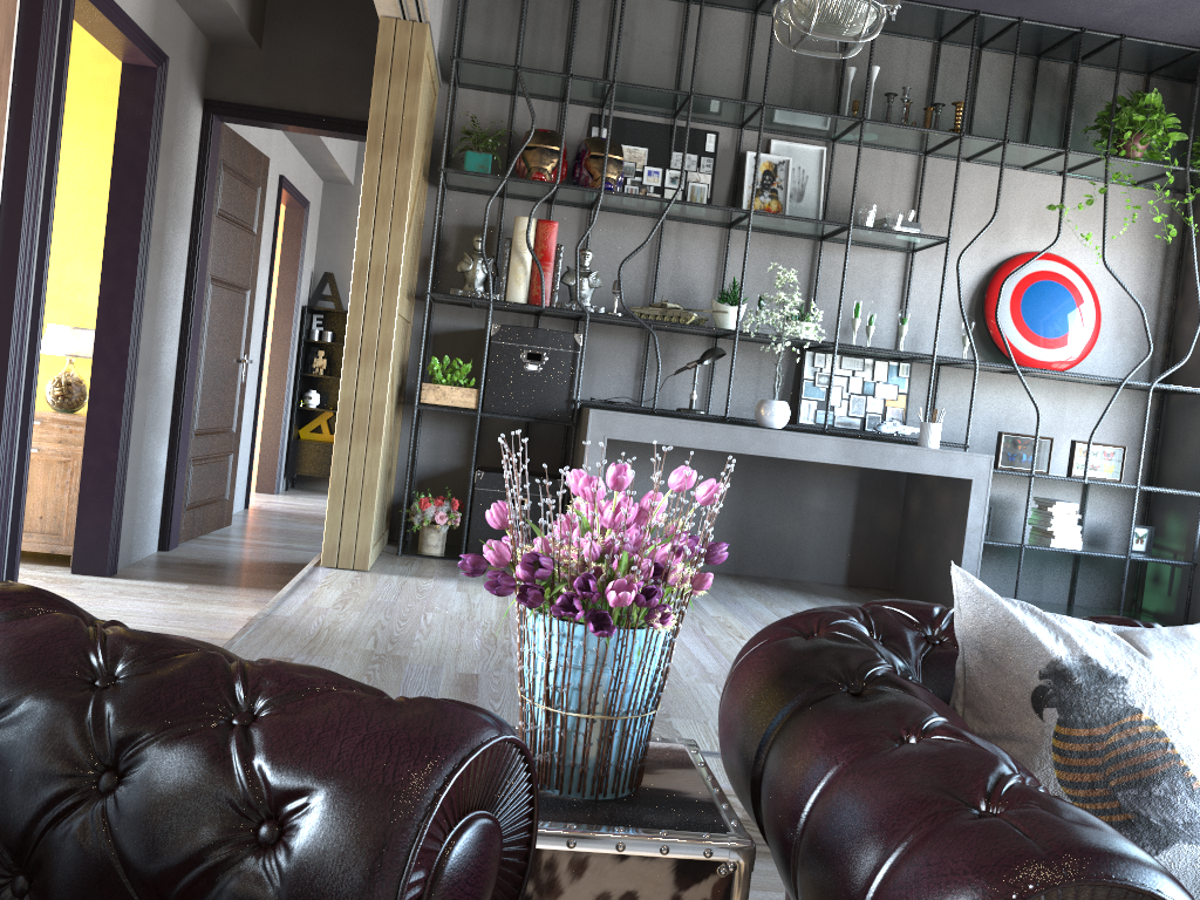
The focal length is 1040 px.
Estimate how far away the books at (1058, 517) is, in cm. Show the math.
Opposite edges: (1030, 515), (1080, 518)
Real size ≈ 29.4 cm
Apparent size = √((1080 - 1030)² + (518 - 515)²) = 50 px
Depth = focal length · real size / apparent size = 1040 · 29.4 / 50 = 611.5 cm
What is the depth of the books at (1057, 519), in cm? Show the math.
Opposite edges: (1028, 520), (1078, 522)
Real size ≈ 29.0 cm
Apparent size = √((1078 - 1028)² + (522 - 520)²) = 50 px
Depth = focal length · real size / apparent size = 1040 · 29.0 / 50 = 603.2 cm
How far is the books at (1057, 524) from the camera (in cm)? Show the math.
Opposite edges: (1027, 521), (1080, 525)
Real size ≈ 30.8 cm
Apparent size = √((1080 - 1027)² + (525 - 521)²) = 53 px
Depth = focal length · real size / apparent size = 1040 · 30.8 / 53 = 604.4 cm
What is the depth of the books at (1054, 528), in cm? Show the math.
Opposite edges: (1028, 524), (1081, 528)
Real size ≈ 30.9 cm
Apparent size = √((1081 - 1028)² + (528 - 524)²) = 53 px
Depth = focal length · real size / apparent size = 1040 · 30.9 / 53 = 606.3 cm
